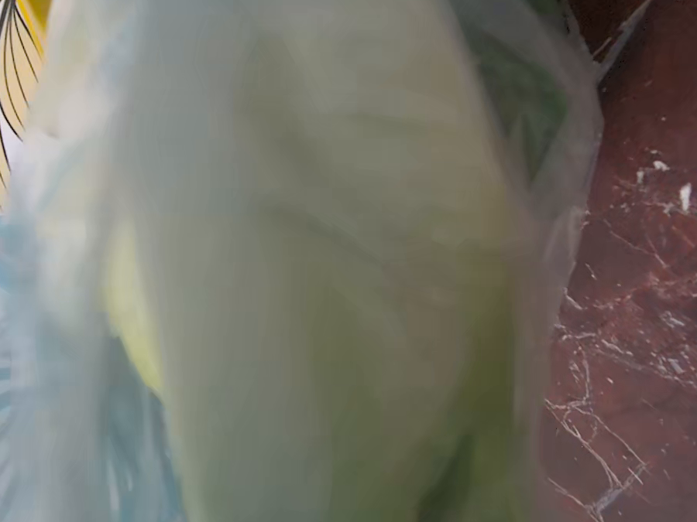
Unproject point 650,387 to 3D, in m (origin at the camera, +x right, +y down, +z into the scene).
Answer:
(0.147, 0.056, 0.275)

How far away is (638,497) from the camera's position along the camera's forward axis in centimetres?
32.2

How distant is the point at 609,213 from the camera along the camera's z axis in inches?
9.59

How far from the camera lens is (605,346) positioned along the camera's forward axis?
288mm

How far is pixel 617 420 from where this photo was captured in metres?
0.31

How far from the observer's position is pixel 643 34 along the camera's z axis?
19.2 centimetres

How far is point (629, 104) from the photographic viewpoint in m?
0.21

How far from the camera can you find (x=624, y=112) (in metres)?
0.21

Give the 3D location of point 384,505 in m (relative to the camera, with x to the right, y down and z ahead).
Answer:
(0.004, 0.027, 0.066)

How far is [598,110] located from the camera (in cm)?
22.3

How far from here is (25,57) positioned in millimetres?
468
